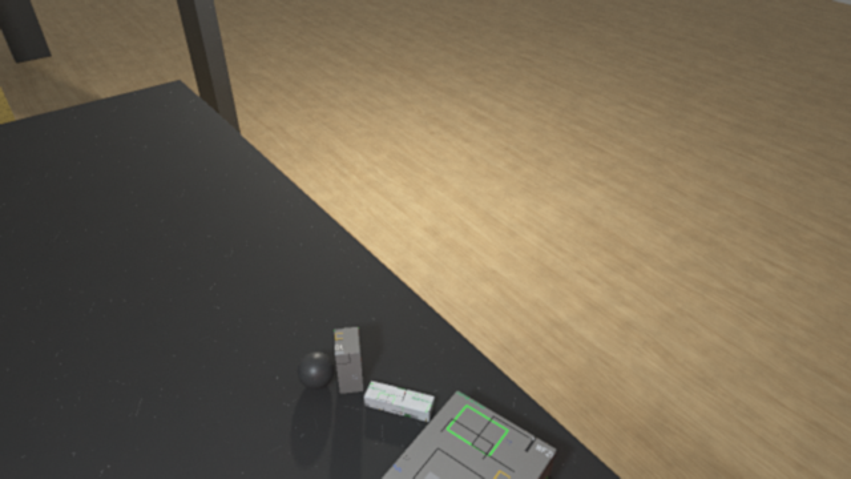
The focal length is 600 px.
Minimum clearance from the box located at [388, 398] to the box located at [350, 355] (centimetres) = 0.9 centimetres
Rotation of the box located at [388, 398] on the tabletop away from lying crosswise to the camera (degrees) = 16 degrees
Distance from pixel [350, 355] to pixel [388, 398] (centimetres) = 6.7 centimetres
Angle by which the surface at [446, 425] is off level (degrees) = 0 degrees
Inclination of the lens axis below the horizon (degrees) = 38 degrees
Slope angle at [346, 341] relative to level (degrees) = 0 degrees
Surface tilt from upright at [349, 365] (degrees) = 0 degrees
